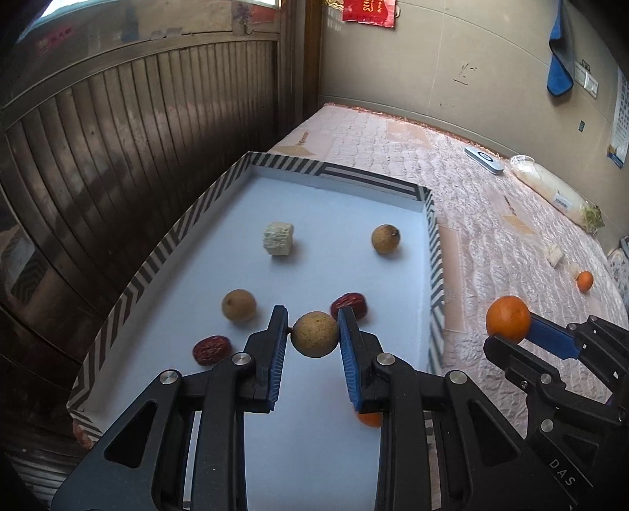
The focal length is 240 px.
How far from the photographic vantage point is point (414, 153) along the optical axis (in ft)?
1.259

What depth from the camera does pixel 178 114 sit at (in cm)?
27.1

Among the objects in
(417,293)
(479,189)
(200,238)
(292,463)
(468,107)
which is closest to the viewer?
(292,463)

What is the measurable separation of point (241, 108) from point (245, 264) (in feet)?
1.288

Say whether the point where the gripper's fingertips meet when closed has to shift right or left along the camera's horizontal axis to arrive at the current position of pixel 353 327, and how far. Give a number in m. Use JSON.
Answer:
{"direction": "right", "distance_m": 0.018}

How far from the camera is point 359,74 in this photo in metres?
0.607

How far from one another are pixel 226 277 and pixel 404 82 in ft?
2.557

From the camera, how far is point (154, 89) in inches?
8.16

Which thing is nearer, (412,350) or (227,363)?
(227,363)

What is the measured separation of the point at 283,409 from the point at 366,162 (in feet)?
1.087

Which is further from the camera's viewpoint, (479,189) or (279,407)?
(479,189)

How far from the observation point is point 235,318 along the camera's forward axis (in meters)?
0.157

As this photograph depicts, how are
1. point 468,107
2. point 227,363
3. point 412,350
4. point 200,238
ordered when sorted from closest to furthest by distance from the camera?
point 227,363 < point 412,350 < point 200,238 < point 468,107

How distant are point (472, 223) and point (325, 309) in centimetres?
23.3

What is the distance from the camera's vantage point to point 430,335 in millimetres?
150

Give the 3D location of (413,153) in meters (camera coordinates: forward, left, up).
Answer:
(0.381, -0.184, 0.186)

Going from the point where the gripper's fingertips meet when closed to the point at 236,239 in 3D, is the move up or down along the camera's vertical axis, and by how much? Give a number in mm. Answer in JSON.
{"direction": "up", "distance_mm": 51}

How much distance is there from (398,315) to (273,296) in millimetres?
100

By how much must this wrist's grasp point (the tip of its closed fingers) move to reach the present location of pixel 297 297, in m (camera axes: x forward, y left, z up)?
(0.057, 0.011, 0.003)

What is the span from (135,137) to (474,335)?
0.421m

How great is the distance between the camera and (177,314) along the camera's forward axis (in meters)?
0.169

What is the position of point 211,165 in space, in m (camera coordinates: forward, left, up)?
(0.397, 0.183, 0.169)

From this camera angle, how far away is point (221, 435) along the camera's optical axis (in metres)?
0.045

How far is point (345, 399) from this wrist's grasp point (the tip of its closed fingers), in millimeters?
63

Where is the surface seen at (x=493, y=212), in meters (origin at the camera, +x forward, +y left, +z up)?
(0.291, -0.280, 0.068)

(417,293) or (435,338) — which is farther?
(417,293)

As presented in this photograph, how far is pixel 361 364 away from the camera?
77mm
